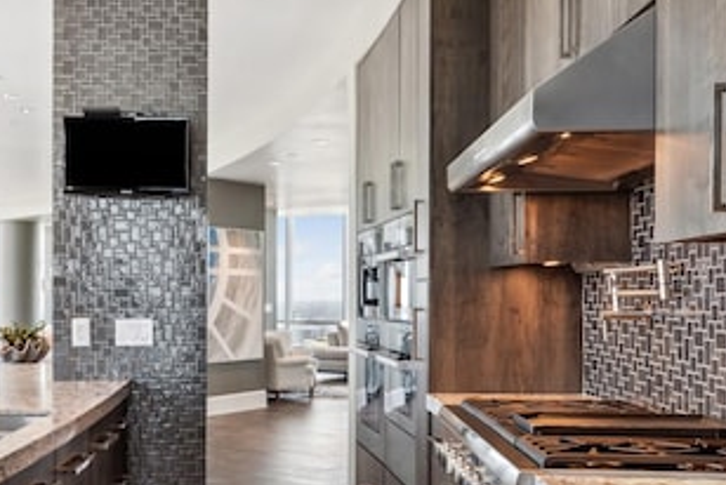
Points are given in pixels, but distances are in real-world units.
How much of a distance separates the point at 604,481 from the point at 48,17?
442cm

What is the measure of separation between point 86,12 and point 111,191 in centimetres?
78

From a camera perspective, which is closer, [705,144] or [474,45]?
[705,144]

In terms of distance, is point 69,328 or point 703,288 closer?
point 703,288

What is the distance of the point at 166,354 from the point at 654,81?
2.33m

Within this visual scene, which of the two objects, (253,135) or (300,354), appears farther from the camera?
(300,354)

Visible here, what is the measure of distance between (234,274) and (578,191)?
7263 mm

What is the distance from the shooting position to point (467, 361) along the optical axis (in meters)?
3.21

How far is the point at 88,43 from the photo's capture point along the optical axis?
11.7ft

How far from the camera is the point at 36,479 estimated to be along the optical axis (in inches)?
80.0

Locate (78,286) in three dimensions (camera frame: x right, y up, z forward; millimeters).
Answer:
(-1194, -181, 3475)

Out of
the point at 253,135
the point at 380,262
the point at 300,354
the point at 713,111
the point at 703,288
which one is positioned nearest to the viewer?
the point at 713,111

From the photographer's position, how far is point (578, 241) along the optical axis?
9.64ft

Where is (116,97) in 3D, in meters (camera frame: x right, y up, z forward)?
(-1.05, 0.62, 3.57)

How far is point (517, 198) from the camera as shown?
2.98 m

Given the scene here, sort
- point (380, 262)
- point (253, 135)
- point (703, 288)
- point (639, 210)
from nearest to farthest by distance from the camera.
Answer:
point (703, 288) < point (639, 210) < point (380, 262) < point (253, 135)

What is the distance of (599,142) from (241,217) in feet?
27.0

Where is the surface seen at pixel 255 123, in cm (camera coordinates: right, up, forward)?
(-101, 110, 794)

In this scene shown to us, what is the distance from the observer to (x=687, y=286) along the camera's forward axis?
246 cm

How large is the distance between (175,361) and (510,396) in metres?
1.37

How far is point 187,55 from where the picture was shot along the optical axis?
3.63 m

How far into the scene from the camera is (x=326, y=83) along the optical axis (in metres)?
6.18

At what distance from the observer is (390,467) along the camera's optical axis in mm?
3823
